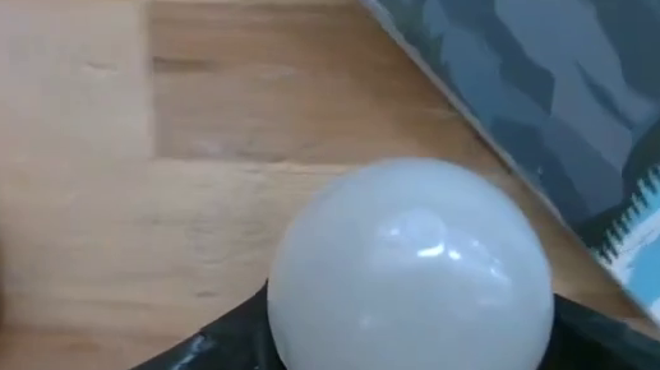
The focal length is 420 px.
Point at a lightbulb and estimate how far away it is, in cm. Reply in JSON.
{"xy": [411, 308], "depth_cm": 7.2}
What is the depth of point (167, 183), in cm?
12.0
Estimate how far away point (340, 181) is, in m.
0.087
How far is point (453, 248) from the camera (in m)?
0.074
